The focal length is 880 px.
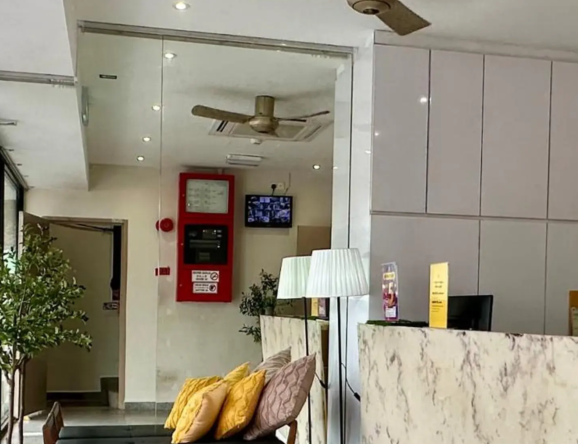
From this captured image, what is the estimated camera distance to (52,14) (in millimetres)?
4104

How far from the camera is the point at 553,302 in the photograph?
5378 millimetres

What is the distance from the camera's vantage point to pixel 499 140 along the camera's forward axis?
17.5ft

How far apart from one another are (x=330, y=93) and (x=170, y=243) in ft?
4.53

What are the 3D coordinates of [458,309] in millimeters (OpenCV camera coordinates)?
(898, 464, 4599)

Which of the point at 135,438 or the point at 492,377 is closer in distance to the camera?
the point at 492,377

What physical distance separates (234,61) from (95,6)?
916mm

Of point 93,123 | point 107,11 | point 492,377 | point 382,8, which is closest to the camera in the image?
point 492,377

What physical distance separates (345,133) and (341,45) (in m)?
0.54

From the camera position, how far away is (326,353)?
5439 mm

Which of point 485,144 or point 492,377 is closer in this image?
point 492,377

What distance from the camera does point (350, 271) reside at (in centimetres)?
488

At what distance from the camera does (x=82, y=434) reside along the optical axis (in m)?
5.25

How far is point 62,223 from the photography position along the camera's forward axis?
6.16 metres

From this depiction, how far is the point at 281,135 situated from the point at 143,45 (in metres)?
0.98

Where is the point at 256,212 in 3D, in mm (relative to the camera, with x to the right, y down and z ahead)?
(-199, -53, 5598)

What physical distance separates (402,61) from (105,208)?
2.11 meters

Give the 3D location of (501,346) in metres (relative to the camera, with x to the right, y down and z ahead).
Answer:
(0.79, 0.46, 3.20)

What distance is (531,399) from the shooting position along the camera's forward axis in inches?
117

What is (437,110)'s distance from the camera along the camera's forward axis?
5.28 metres

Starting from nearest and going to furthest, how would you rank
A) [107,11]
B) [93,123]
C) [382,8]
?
[382,8] < [107,11] < [93,123]

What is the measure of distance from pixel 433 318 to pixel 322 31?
1.99 m
